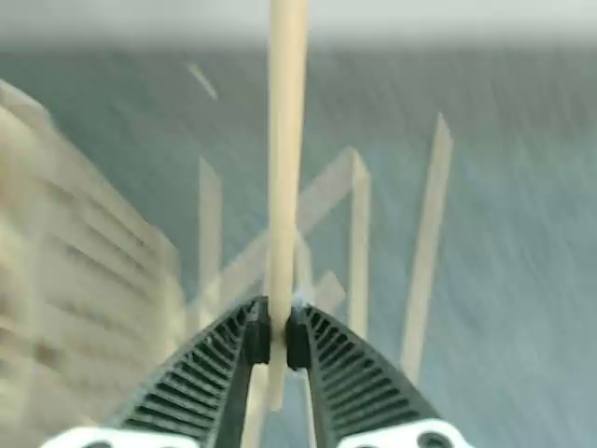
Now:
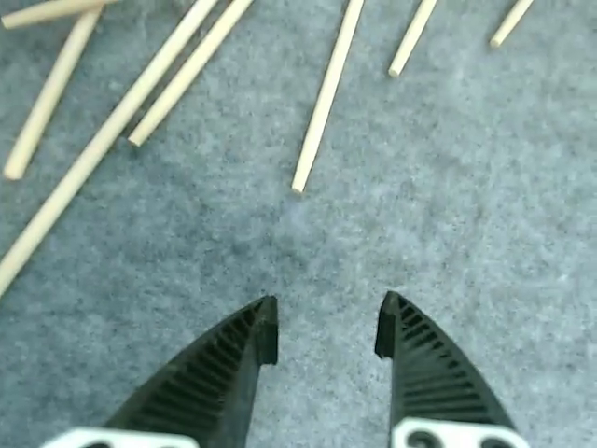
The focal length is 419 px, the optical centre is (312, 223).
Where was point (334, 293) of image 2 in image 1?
out of view
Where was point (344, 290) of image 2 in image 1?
out of view
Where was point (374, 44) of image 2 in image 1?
hidden
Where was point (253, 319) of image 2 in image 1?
on the gripper
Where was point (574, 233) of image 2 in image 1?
out of view
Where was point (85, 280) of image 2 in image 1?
out of view
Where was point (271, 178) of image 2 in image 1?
out of view
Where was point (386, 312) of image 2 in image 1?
on the gripper
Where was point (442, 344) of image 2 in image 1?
on the gripper
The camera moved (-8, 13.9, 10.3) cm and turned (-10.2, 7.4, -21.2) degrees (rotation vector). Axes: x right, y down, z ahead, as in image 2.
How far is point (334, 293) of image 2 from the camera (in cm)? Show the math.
Match in image 1: out of view, so can't triangulate
Depth ≈ 16.5 cm
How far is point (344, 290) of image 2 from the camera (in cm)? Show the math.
Match in image 1: out of view, so can't triangulate
Depth ≈ 16.6 cm
